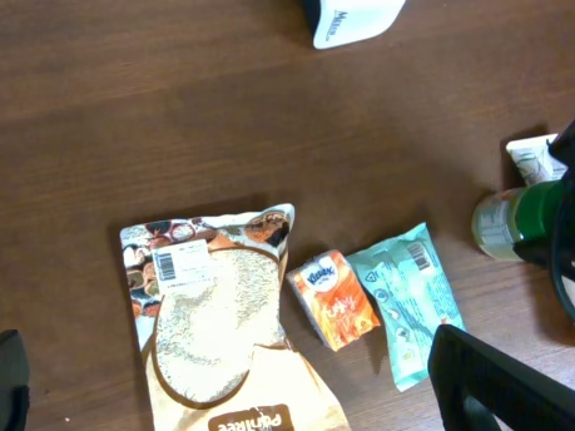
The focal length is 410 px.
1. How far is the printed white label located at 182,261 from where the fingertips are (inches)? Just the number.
10.5
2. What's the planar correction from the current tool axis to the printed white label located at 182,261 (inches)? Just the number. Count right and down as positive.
(-1.7, 5.1)
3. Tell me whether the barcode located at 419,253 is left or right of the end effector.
right
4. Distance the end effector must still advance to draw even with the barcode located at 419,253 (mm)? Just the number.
234
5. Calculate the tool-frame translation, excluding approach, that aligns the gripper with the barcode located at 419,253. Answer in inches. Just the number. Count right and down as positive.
(6.6, 4.9)
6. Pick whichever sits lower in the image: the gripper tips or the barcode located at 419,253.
the gripper tips
